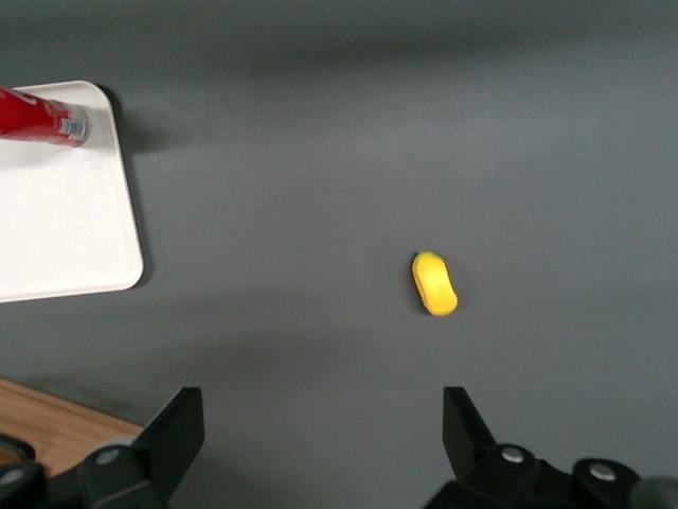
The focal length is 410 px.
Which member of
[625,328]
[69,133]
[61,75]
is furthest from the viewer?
[625,328]

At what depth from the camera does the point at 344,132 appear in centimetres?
51.8

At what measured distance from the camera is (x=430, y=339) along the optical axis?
0.572m

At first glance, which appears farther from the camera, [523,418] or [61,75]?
[523,418]

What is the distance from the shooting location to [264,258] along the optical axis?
1.791 ft

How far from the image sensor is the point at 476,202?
0.537m

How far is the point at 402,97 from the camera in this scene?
51.2 centimetres

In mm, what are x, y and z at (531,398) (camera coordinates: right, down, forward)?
(273, 209, 592)

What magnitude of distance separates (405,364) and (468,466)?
484mm

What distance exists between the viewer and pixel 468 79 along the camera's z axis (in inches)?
20.04

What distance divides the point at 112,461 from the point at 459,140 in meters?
0.512

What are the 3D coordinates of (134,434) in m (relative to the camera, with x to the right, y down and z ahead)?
(-0.296, 0.253, 0.571)

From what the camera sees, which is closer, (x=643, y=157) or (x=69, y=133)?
(x=69, y=133)

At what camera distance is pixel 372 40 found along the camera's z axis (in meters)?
0.499

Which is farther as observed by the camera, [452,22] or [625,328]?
[625,328]

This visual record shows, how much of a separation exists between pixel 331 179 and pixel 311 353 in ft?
0.791

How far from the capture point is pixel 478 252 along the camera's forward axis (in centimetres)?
55.0

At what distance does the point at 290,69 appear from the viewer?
503 mm

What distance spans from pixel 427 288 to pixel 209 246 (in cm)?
29.0

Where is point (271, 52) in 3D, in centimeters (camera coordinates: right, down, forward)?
(-8.9, -24.9, 49.9)

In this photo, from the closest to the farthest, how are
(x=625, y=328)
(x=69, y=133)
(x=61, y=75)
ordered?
(x=69, y=133), (x=61, y=75), (x=625, y=328)

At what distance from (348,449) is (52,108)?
57.4 cm

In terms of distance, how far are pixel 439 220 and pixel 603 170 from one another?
0.740ft
